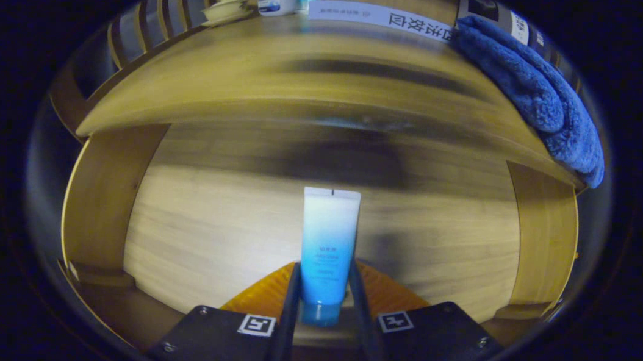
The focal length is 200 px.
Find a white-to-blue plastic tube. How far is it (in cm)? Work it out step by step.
Location: (329, 247)
Edge pixels: (301, 255), (351, 260)
Apparent size = √((351 - 301)² + (260 - 255)²) = 50 px
Real size ≈ 3.3 cm
Distance from the camera = focal length × real size / apparent size = 200 × 3.3 / 50 = 13.2 cm
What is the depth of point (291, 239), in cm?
16.3
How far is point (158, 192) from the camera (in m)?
0.18
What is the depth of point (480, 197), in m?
0.17
